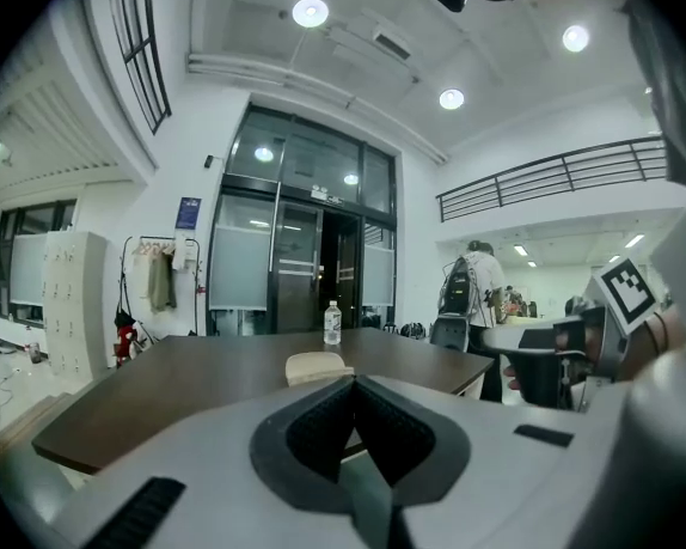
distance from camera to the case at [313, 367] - 0.43m
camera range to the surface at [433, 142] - 3.85m
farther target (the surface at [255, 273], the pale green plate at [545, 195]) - no pale green plate in view
